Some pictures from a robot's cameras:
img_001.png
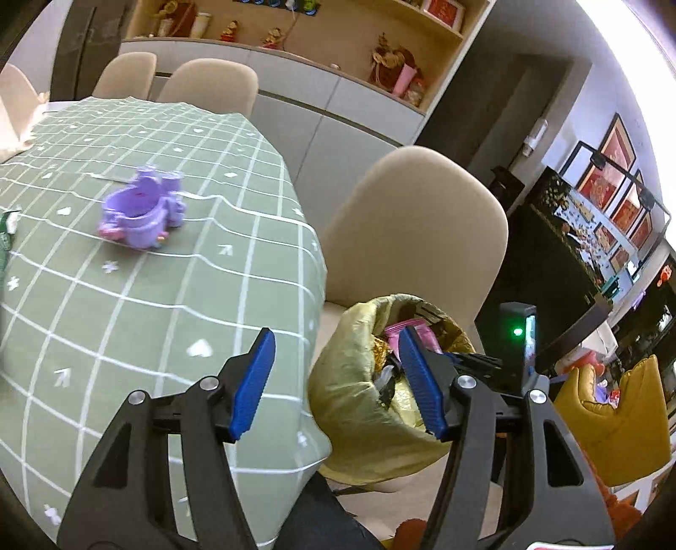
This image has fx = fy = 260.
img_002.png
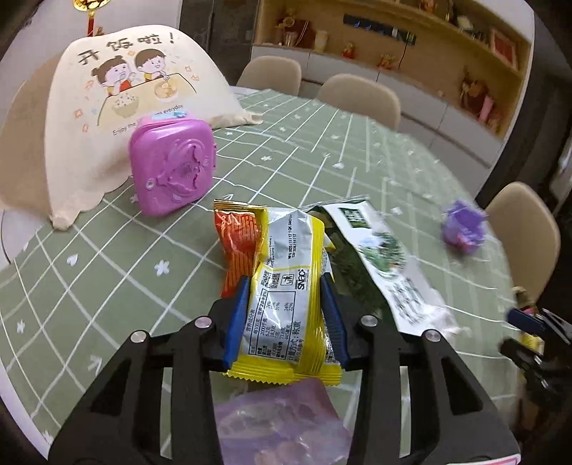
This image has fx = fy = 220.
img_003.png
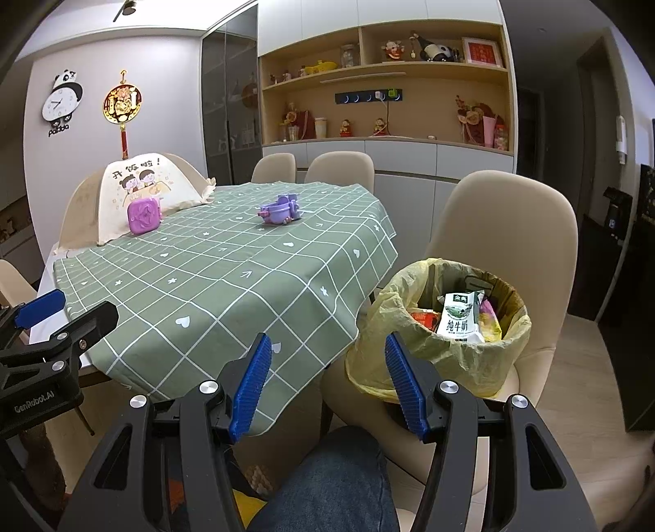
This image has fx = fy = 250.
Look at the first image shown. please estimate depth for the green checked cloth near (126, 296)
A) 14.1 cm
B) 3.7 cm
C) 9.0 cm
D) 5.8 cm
A
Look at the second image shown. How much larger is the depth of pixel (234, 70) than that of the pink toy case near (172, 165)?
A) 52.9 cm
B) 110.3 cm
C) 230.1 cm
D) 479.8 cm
B
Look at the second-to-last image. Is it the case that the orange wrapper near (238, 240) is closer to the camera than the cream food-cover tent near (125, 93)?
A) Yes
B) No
A
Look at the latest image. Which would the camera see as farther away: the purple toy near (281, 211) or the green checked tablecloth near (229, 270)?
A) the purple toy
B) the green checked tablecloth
A
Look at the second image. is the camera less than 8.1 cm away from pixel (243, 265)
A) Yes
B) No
B
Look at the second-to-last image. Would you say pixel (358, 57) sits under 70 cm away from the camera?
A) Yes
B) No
B
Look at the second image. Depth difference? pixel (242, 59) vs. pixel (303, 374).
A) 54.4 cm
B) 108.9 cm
B
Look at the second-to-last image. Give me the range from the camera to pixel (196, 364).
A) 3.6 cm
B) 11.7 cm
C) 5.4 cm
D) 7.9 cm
C
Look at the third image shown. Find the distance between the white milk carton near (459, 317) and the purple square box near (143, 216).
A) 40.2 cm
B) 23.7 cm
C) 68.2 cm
C
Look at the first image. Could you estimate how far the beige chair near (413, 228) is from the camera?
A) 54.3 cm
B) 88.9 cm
A
